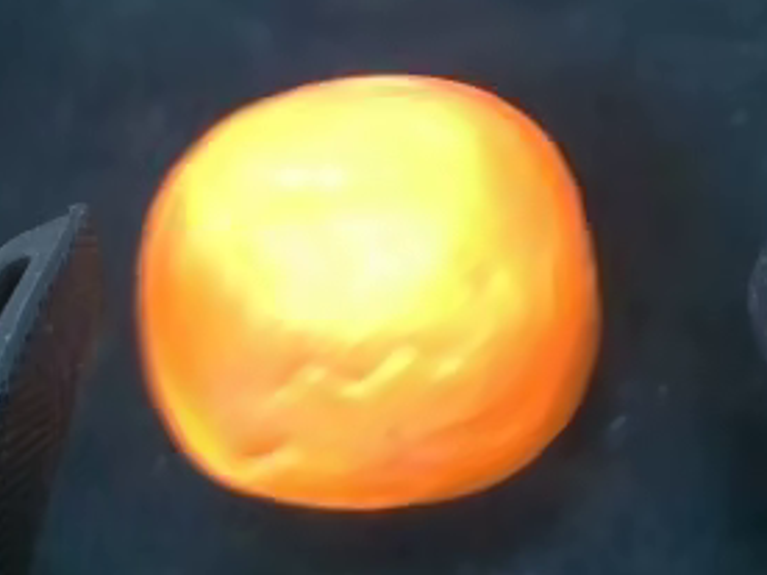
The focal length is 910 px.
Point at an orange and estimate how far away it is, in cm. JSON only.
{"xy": [368, 281], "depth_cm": 12.0}
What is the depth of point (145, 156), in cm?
19.2
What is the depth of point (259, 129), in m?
0.133
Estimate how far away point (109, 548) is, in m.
0.194
